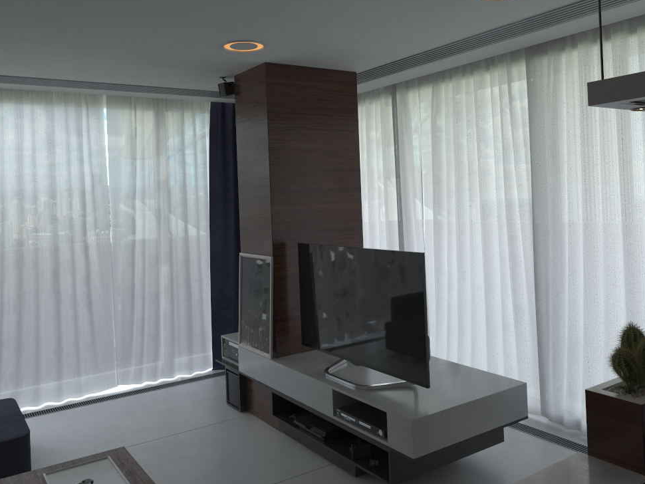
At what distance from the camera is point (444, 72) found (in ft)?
15.1

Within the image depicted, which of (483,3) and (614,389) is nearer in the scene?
(614,389)

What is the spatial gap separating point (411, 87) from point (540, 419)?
2.76 metres

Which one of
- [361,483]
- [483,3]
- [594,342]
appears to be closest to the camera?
[483,3]

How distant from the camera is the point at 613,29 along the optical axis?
11.2ft

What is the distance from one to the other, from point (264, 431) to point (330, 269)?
1282mm

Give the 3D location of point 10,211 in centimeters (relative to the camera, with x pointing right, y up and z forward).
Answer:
(-250, 24, 469)

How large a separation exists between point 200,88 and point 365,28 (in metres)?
2.03

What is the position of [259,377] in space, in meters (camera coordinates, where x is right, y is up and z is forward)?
(-0.44, -0.95, 4.24)

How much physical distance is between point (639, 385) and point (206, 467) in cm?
261

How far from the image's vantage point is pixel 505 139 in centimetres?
415

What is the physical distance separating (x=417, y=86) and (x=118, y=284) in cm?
310

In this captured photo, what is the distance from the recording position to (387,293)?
3.32m

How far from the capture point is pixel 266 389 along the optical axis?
428 cm

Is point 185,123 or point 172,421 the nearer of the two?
point 172,421

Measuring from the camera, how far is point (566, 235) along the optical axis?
3.87m

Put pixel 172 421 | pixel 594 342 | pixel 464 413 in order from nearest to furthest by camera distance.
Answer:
pixel 464 413 < pixel 594 342 < pixel 172 421

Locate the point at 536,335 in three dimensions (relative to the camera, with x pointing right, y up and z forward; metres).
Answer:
(1.48, -0.64, 4.14)

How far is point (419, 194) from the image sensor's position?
16.3ft

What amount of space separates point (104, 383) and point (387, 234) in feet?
9.07

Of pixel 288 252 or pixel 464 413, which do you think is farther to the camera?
pixel 288 252

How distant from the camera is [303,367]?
3870 mm

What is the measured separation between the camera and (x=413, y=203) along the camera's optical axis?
5031 mm
